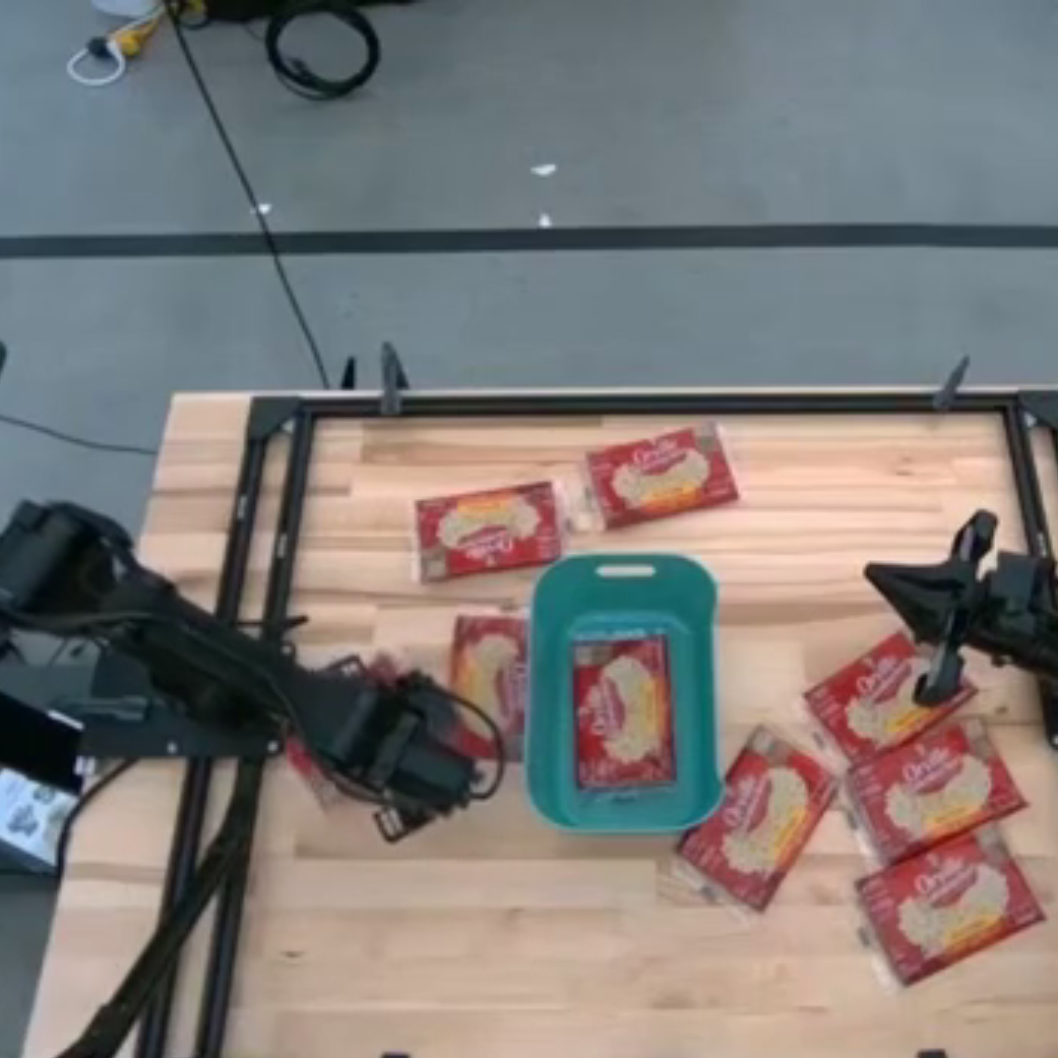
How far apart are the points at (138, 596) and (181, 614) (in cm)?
3.1
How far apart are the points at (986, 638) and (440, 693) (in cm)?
50.4
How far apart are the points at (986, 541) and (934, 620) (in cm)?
9.2
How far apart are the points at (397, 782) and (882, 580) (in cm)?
44.7
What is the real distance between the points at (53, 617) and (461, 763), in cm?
32.9
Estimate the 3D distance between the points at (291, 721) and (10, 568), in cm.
21.5
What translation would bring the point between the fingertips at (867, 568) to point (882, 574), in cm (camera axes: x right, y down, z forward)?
1.1, 0.5, -0.9
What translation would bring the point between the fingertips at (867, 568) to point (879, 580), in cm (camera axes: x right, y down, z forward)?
0.9, 1.0, -0.7
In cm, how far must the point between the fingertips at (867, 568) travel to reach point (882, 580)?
1.8
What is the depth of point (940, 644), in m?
0.824
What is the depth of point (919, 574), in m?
0.840
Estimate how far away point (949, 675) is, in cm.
78.4
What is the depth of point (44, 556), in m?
0.673
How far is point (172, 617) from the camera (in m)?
0.681
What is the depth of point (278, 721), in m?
0.747
